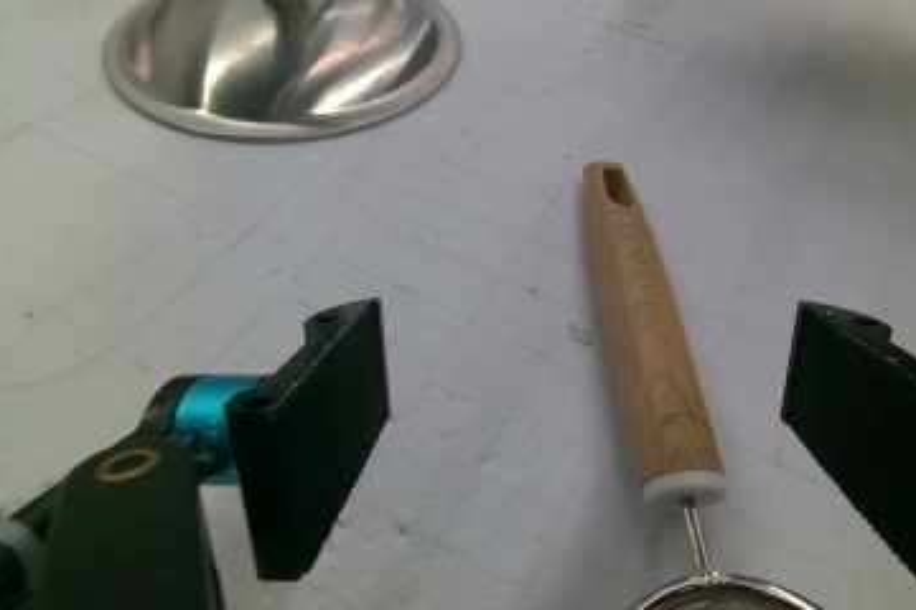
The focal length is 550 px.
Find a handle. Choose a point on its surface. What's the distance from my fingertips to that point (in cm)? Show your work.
Where the fingertips would meet: pixel (579, 341), depth ≈ 11.4 cm
Handle: pixel (680, 463), depth ≈ 12.7 cm
Forward = object depth - fingertip depth = 12.7 - 11.4 = 1.3 cm
Right of the fingertips ≈ 2.5 cm
Down from the fingertips ≈ 2.9 cm
Straight-line distance = √(forward² + right² + down²) = √(1.3² + 2.5² + 2.9²) = 4.0 cm
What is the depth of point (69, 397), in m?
0.140
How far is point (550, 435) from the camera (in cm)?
14.9
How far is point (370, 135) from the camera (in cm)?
21.4
